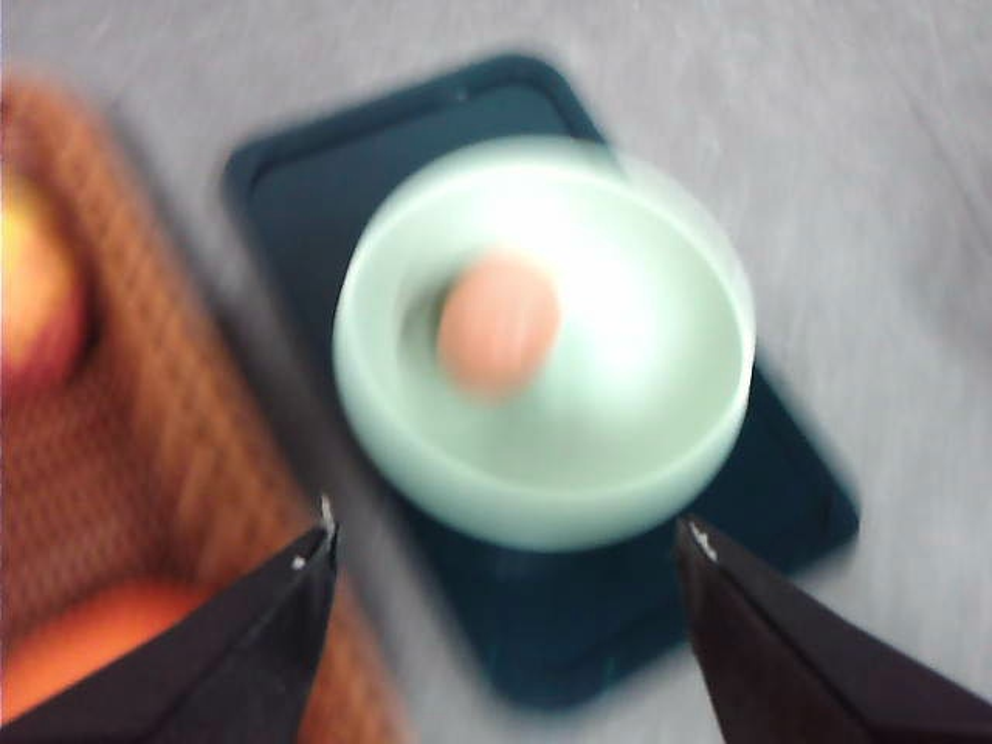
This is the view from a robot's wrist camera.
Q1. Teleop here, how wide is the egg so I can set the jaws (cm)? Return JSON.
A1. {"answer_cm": 4.4}

